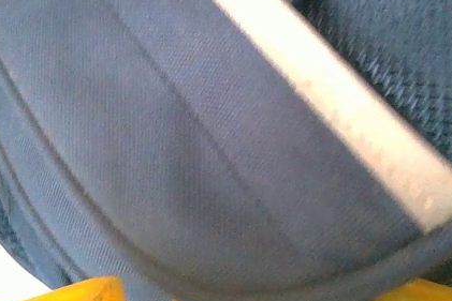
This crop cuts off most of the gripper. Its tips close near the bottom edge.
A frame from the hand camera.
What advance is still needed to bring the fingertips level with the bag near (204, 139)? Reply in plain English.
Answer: Approx. 0.7 centimeters.
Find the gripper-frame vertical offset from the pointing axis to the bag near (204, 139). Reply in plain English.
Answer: It's 3.5 centimeters up.
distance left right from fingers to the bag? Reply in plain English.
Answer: From here, 0.8 centimeters to the left.
